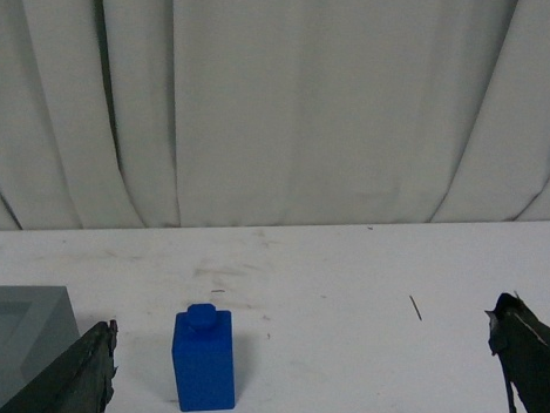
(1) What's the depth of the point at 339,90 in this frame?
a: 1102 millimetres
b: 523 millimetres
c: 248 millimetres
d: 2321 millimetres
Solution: b
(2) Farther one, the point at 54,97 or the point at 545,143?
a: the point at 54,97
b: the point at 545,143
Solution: b
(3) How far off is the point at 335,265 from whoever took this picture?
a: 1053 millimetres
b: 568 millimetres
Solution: b
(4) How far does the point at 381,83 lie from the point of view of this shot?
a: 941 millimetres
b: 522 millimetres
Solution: b
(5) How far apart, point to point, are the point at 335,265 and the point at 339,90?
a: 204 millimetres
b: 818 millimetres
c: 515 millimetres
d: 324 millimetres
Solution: a
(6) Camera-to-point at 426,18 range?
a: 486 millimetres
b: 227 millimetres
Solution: a
